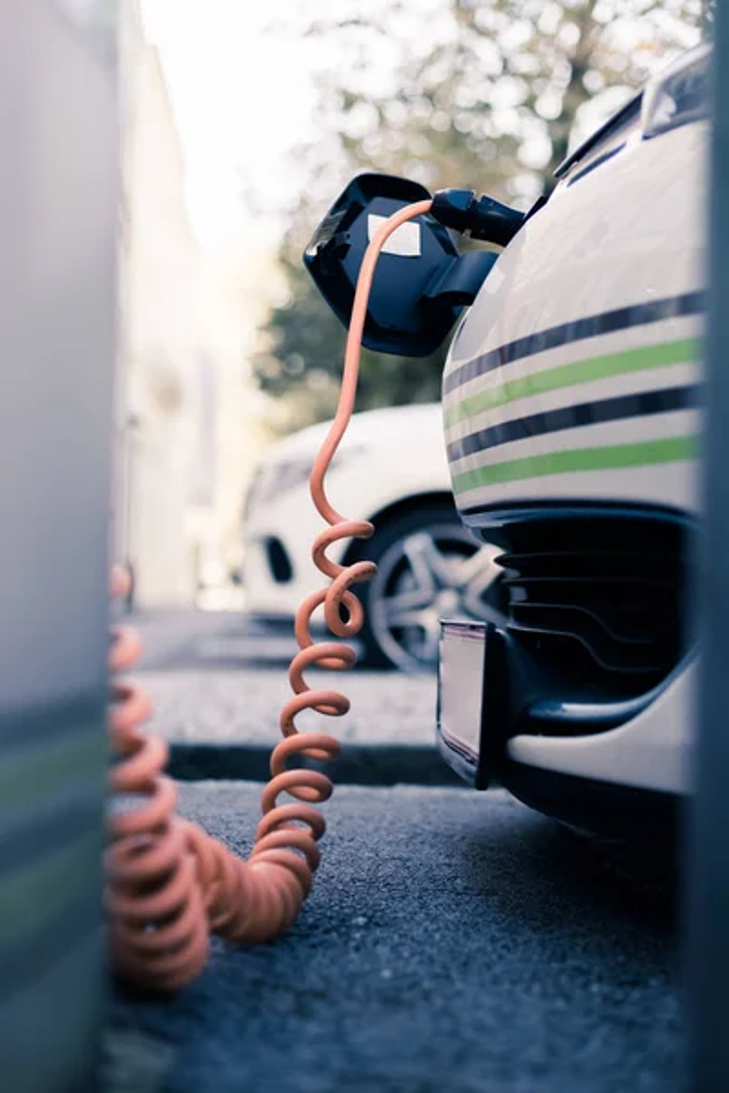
How far into the scene is the electric car at (567,452), counting from the camera (metres)? Answer in JSON.
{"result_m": 1.7}
The spot at (124,855) nearer to the lens than the black charging plug at (476,215)? Answer in JSON.
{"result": true}
Find the distance between the spot at (246,760) and the camera. (Unit: metres) Answer in JSON.
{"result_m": 2.9}
Kindly provide the distance between the black charging plug at (476,215) and the electric car at (567,452). (Unit: metres) Answer in JSON.
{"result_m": 0.4}
I'd like the distance from the camera to the spot at (341,252). (Unit: metres) Answer in JSON.
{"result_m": 2.0}
Tell me how far it is between the spot at (675,277) and the spot at (246,760). (Unit: metres) Answer in JSON.
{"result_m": 1.5}
From where this photo was taken, how far away is the spot at (675,277) (metres)? Answer in JSON.
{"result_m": 1.6}
